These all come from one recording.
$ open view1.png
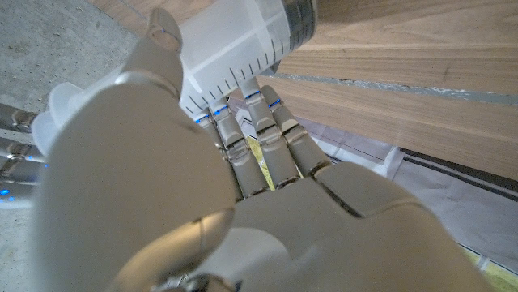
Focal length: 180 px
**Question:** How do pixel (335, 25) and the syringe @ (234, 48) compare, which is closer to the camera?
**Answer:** The closer one is the syringe @ (234, 48).

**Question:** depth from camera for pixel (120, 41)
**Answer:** 58.4 cm from the camera.

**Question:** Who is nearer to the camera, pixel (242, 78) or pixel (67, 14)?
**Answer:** It looks like pixel (242, 78) is nearer.

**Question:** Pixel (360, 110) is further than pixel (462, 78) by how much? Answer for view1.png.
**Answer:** Around 16.9 cm deeper.

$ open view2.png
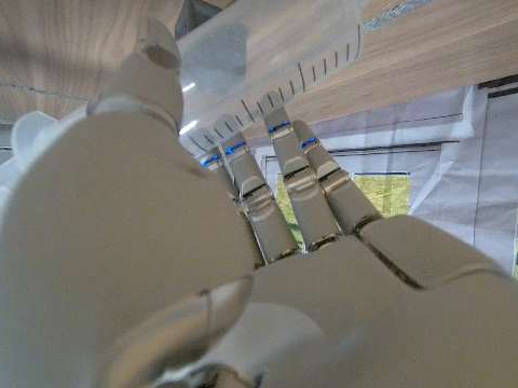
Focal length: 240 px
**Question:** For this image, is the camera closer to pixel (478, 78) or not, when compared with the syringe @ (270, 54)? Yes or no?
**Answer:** no

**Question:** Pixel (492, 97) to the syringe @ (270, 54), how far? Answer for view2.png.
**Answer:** Approximately 43.2 cm.

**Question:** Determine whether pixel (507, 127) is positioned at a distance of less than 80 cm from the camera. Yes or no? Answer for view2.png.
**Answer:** yes

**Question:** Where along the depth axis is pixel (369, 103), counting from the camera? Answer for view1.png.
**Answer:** That's 30.7 cm.

